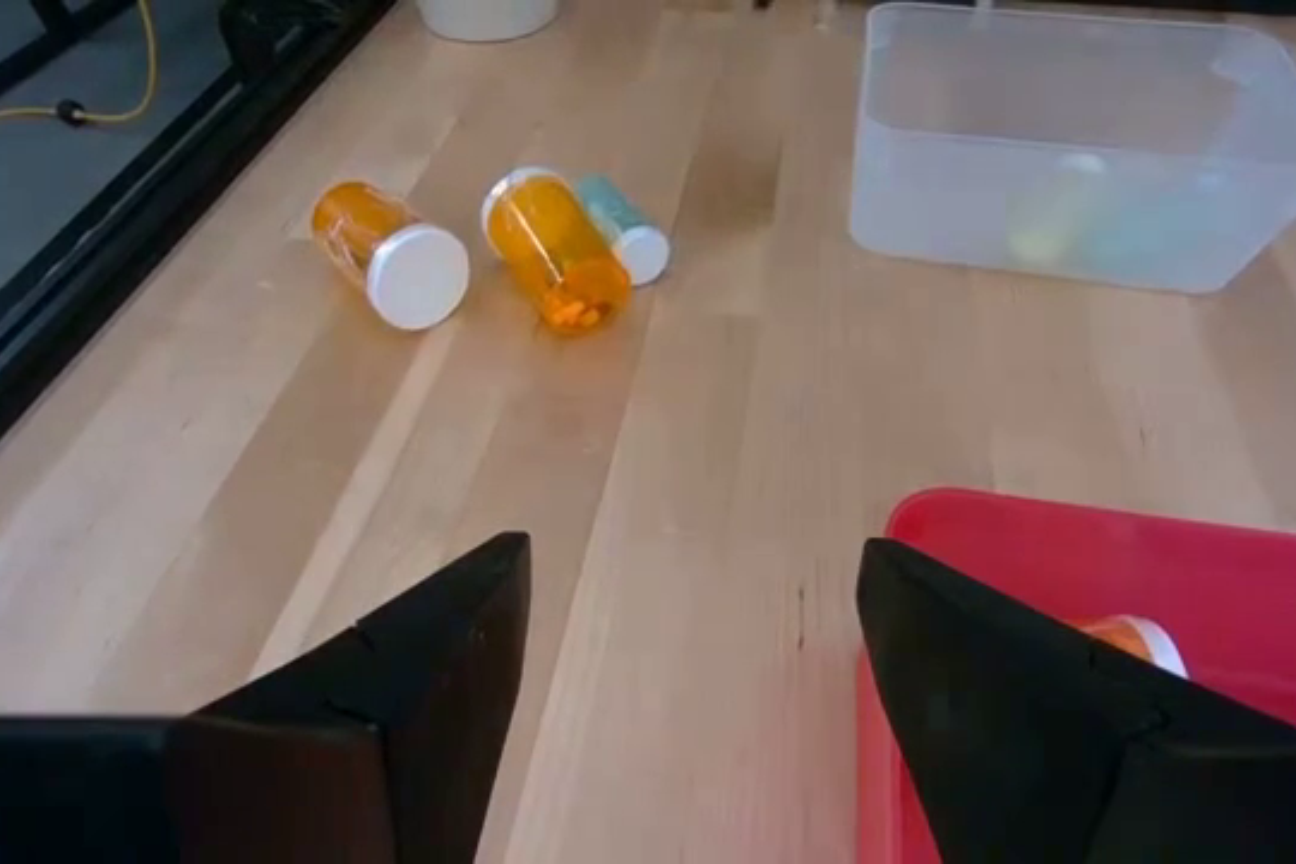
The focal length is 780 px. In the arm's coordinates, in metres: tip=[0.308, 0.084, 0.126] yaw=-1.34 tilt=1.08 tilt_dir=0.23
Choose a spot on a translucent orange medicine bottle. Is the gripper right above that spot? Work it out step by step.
Translucent orange medicine bottle: at (550, 243)
Spot straight below the gripper: (673, 847)
Offset right in the picture ≈ -0.044 m
Offset up in the picture ≈ 0.223 m
Picture right, in the arm's axes = (cos(yaw), sin(yaw)) = (cos(-1.34), sin(-1.34)) = (0.229, -0.973)
Picture up, in the arm's axes = (-sin(yaw), cos(yaw)) = (0.973, 0.229)
Move = offset right * picture right + offset up * picture up = -0.044 * (0.229, -0.973) + 0.223 * (0.973, 0.229) = (0.207, 0.094) m
Target = tip + move = (0.308, 0.084) + (0.207, 0.094) = (0.515, 0.178) m
Distance to move = sqrt(0.207^2 + 0.094^2) = 0.227 m
Lined up (within 0.02 m)? 0.227 >= 0.02, so no
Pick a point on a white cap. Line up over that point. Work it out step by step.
White cap: at (416, 274)
Spot straight below the gripper: (673, 847)
Offset right in the picture ≈ -0.100 m
Offset up in the picture ≈ 0.209 m
Picture right, in the arm's axes = (cos(yaw), sin(yaw)) = (cos(-1.34), sin(-1.34)) = (0.229, -0.973)
Picture up, in the arm's axes = (-sin(yaw), cos(yaw)) = (0.973, 0.229)
Move = offset right * picture right + offset up * picture up = -0.100 * (0.229, -0.973) + 0.209 * (0.973, 0.229) = (0.180, 0.145) m
Target = tip + move = (0.308, 0.084) + (0.180, 0.145) = (0.488, 0.229) m
Distance to move = sqrt(0.180^2 + 0.145^2) = 0.231 m
Lined up before moving (within 0.02 m)? 0.231 >= 0.02, so no
